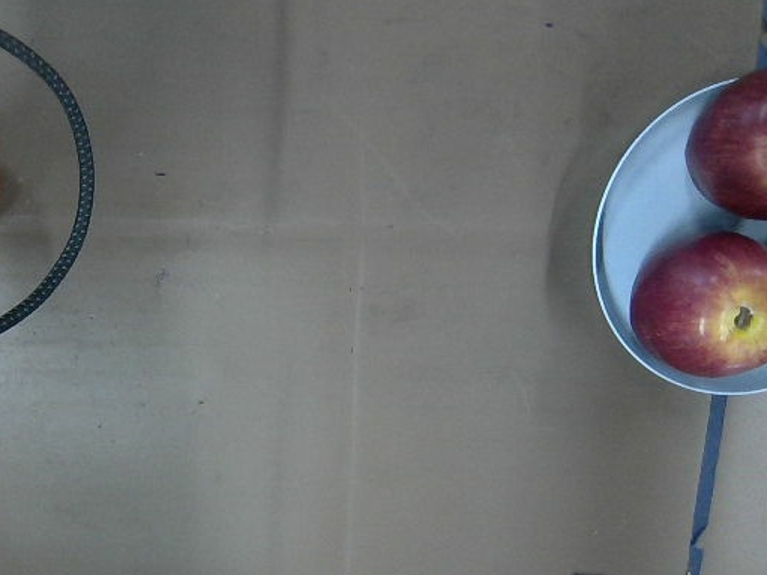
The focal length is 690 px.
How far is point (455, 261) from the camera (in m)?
0.42
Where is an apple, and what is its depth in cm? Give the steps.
Position in the image: (706, 295)
Endpoints: (703, 236), (703, 376)
Apparent span = 376 − 236 = 140 px
Real span ≈ 7.5 cm
Depth = focal length × real span / apparent span = 690 × 7.5 / 140 = 37.0 cm
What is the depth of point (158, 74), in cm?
40.0
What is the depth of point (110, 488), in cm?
45.0
